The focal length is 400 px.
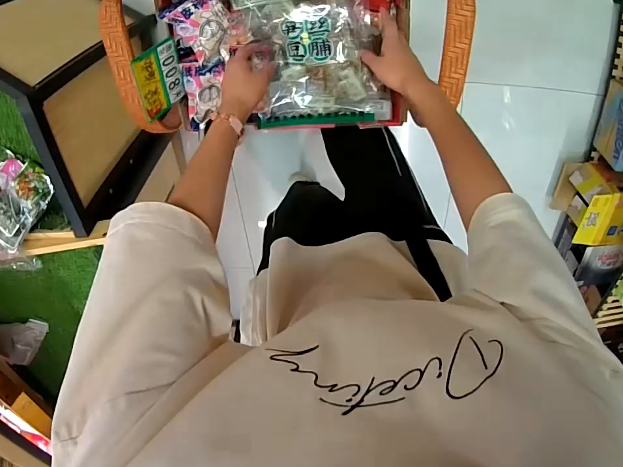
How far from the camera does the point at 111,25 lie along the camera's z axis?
46.0cm

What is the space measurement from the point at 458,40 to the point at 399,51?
9.4 centimetres

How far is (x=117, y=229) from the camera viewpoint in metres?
0.328

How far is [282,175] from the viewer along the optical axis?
1372 mm

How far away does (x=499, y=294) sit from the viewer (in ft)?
0.998

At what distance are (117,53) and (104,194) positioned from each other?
0.384 m

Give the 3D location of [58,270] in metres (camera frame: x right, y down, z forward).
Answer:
(-0.585, 0.086, 0.792)

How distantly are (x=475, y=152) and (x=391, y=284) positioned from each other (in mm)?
220

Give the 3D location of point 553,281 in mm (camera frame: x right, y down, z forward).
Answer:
(197, 37, 278)

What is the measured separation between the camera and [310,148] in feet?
4.361

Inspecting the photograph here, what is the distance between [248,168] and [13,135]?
0.843 meters

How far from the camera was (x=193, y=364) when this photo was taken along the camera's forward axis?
0.974 feet

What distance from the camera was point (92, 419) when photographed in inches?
8.48

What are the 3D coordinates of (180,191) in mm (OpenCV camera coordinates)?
(-140, -46, 413)

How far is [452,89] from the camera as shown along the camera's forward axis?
55.7 cm

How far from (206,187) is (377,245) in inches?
11.23

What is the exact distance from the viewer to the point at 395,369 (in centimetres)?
26.3

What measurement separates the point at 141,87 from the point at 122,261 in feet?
1.191
